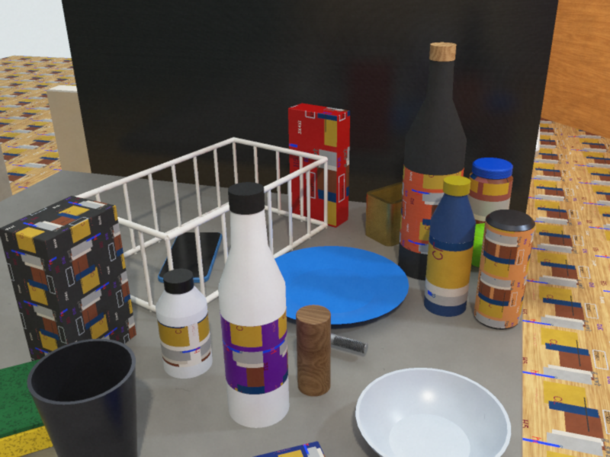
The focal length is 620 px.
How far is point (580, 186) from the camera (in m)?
2.737
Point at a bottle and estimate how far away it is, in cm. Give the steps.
Location: (429, 160)
Edge pixels: (404, 159), (464, 163)
Apparent span = √((464 − 404)² + (163 − 159)²) = 60 px
Real span ≈ 7.3 cm
Distance from the camera = focal length × real span ÷ apparent span = 620 × 7.3 ÷ 60 = 75.4 cm
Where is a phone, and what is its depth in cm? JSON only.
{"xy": [189, 256], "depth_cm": 88.0}
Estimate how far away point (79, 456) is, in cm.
48.5
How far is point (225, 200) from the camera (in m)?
1.085
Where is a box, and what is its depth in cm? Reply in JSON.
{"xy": [325, 142], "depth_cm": 92.8}
